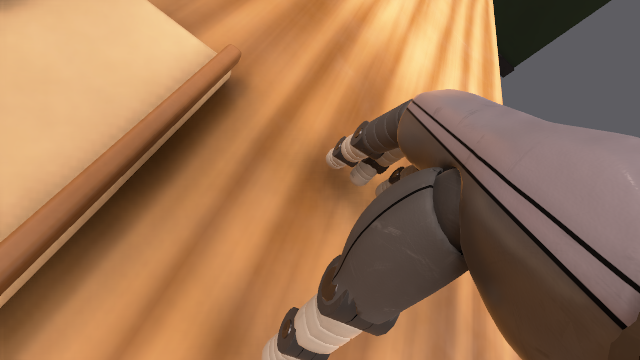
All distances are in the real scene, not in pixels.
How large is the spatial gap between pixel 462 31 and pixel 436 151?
55.1 cm

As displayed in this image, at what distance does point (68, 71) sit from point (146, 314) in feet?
0.37

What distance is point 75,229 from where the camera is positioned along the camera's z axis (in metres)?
0.12

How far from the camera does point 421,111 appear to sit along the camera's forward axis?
0.344 feet

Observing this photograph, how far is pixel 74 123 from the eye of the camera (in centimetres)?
13.2

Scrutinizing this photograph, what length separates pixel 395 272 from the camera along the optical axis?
0.08 meters

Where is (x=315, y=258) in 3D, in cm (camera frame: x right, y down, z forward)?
(-0.3, 4.7, 18.4)

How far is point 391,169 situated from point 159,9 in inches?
8.02

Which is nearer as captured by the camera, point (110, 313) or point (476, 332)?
point (110, 313)

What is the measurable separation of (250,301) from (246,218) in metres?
0.04

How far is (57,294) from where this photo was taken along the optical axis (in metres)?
0.12

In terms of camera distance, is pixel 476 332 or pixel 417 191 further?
pixel 476 332

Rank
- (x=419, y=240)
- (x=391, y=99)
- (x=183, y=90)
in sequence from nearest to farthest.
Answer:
1. (x=419, y=240)
2. (x=183, y=90)
3. (x=391, y=99)

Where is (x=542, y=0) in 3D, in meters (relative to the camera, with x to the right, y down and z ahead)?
(1.946, -1.570, 2.692)

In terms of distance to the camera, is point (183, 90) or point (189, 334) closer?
point (189, 334)

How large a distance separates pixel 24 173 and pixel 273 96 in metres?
0.14

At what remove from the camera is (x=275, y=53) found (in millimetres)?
244

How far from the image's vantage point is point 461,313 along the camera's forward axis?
0.760 feet

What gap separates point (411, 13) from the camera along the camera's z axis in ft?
1.44

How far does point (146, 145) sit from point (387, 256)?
114 mm

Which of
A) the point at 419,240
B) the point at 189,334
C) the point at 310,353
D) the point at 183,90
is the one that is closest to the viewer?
the point at 419,240

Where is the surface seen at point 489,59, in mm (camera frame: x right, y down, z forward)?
(300, -213, 545)

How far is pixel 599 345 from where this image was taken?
4.1 cm
